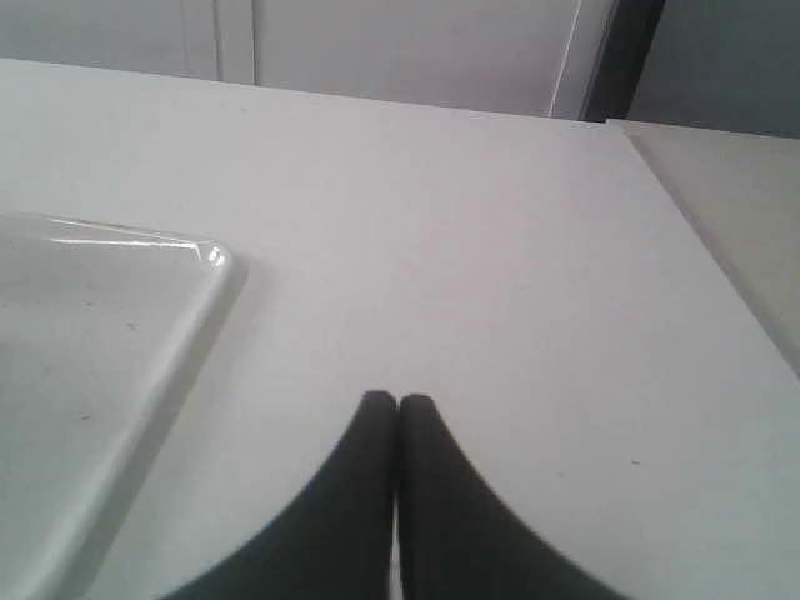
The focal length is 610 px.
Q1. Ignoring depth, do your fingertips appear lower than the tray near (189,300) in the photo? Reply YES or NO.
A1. YES

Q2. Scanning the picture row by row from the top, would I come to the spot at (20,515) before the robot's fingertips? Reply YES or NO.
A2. NO

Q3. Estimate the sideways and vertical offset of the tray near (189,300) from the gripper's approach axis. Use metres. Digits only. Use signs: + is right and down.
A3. [-0.131, 0.084]

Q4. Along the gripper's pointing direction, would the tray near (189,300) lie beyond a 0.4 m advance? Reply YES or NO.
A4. NO

